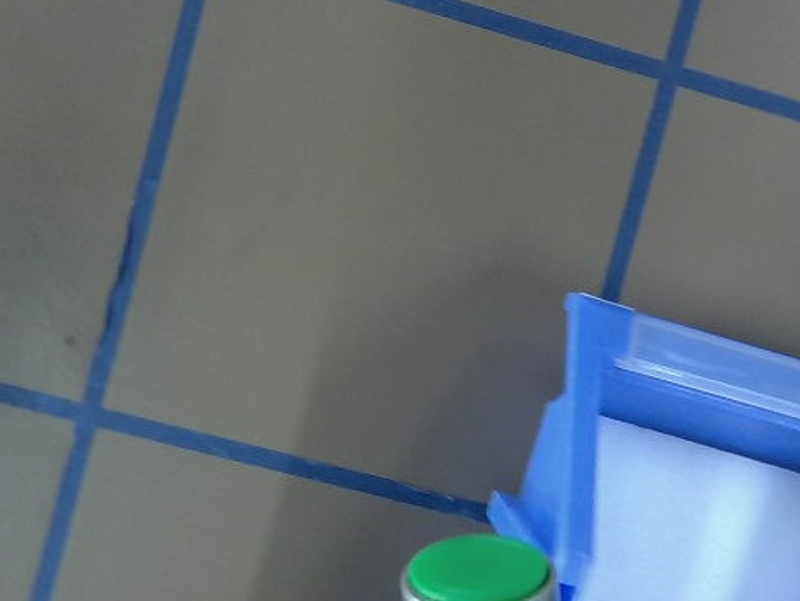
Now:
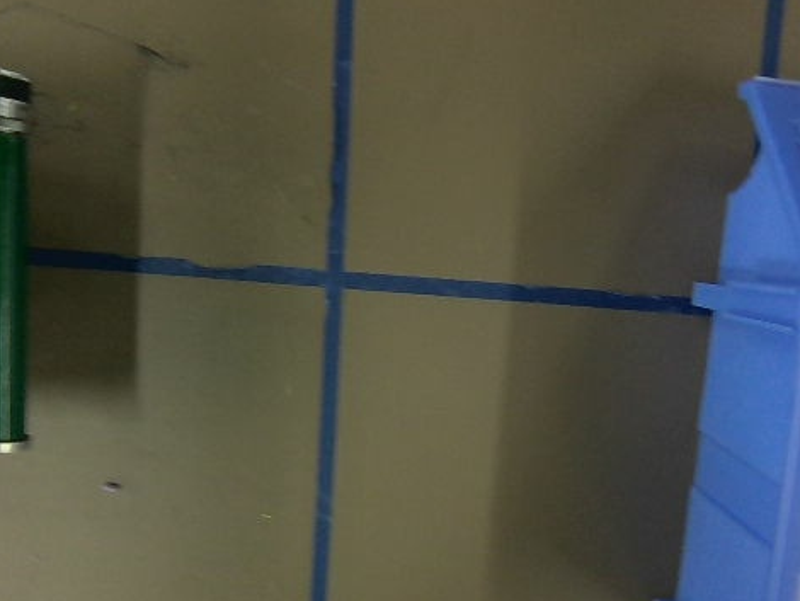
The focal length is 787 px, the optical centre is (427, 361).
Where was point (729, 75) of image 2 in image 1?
[570, 276]
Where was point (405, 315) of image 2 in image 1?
[164, 470]
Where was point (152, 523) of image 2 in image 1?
out of view
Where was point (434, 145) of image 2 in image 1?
[231, 289]
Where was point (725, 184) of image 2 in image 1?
[545, 390]
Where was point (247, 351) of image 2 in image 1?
out of view
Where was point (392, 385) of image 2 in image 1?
[134, 547]
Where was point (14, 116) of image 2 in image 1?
out of view
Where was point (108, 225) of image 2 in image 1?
out of view
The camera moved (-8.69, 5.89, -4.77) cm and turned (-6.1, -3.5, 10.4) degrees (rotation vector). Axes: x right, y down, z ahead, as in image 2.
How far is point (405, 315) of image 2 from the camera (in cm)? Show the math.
Match in image 1: (164, 470)
Lens distortion: small
Corrected for the turn = (164, 470) rotated by (6.1, 3.5, -10.4) degrees = (235, 425)
Shift in x = 235 − 405 = -170 px
Pixels from centre = 235 − 427 = -192 px
Depth = (focal length × move right − pixels from centre × move ahead) / shift = (787 × (-8.69) − (-192) × (-4.77)) / (-170) = (-6839.03 − 915.84) / (-170) = -7754.87 / (-170) = 45.6 cm
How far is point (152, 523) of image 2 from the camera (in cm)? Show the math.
Match in image 1: out of view, so can't triangulate
Estimated depth ≈ 47.0 cm
